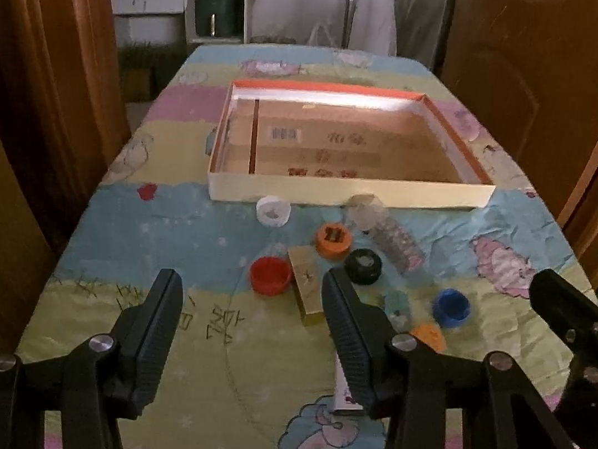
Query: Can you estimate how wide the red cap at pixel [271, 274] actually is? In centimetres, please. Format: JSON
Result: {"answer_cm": 3.2}
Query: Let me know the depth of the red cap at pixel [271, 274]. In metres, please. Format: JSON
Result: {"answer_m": 0.247}
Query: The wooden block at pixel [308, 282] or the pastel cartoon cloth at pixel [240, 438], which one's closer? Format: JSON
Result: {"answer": "pastel cartoon cloth"}
